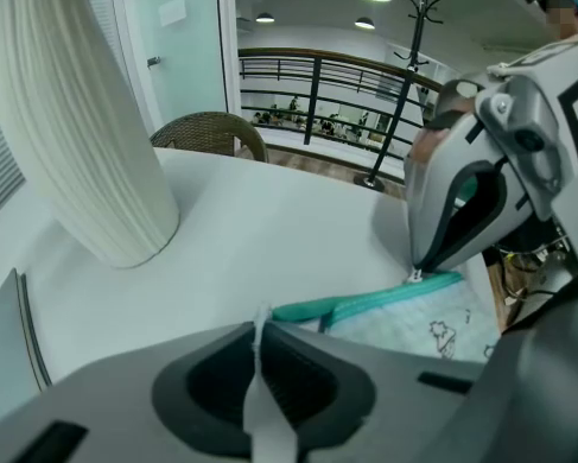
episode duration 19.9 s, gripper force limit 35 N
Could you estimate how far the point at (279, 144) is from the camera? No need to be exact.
Approximately 1691 millimeters.

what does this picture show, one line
Two grippers working with a teal-trimmed pouch at a white table, with a ribbed white vase beside them and a railing behind.

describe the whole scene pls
A gripper's jaws are in the foreground over a white table, with a second gripper at the right holding a pale pouch with teal trim. A tall white ribbed vase stands on the left, and a brown woven chair is at the far side of the table. Behind it are a frosted glass door, a dark railing and a coat stand.

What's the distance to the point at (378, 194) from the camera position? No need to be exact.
Its depth is about 206 millimeters.

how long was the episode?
19.9 s

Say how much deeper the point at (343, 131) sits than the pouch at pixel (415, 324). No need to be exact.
The point at (343, 131) sits 1754 millimeters further back.

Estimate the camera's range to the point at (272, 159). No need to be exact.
Approximately 1657 millimeters.

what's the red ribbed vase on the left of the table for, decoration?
The ribbed vase is white, not red.

